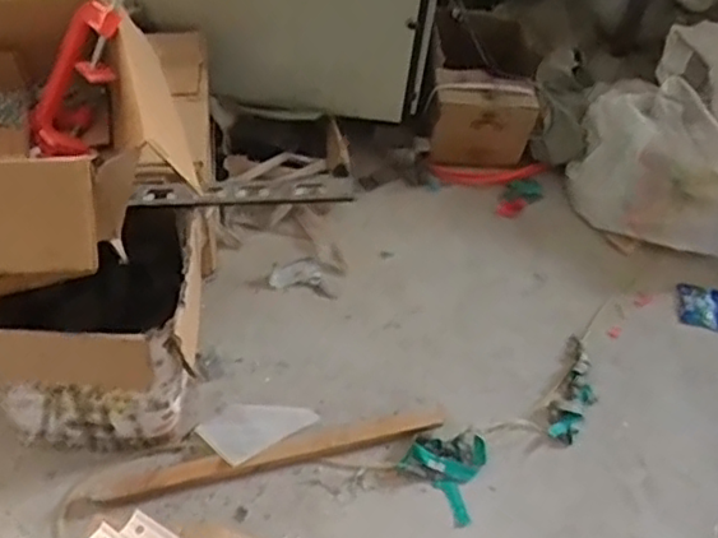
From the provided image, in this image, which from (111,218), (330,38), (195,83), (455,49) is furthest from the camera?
(455,49)

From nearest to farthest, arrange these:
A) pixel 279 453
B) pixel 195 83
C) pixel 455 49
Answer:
pixel 279 453, pixel 195 83, pixel 455 49

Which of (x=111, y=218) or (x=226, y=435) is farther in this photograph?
(x=226, y=435)

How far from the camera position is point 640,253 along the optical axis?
6.204ft

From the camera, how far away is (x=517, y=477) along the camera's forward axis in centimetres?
152.9

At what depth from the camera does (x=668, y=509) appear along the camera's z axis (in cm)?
151.2

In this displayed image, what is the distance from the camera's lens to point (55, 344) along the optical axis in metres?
1.224

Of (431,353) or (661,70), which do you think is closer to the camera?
(431,353)

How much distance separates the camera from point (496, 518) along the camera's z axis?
1.480 meters

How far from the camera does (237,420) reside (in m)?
1.584

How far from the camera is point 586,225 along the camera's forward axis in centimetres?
192.9

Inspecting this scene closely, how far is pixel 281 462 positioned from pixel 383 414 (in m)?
0.247

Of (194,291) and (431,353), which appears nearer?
(194,291)

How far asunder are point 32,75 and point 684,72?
163.1 cm

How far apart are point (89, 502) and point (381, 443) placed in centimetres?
56.5

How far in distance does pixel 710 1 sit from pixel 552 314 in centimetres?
108.1

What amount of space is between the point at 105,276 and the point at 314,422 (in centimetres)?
50.5

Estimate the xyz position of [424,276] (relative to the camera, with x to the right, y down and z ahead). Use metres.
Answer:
(0.154, 0.017, 1.858)

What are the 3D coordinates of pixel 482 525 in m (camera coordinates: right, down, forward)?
(0.232, 0.482, 1.473)

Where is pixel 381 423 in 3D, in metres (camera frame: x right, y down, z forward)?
(0.047, 0.317, 1.598)

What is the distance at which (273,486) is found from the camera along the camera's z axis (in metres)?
1.473

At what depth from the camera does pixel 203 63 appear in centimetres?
169.0

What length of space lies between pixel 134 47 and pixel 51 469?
804 mm
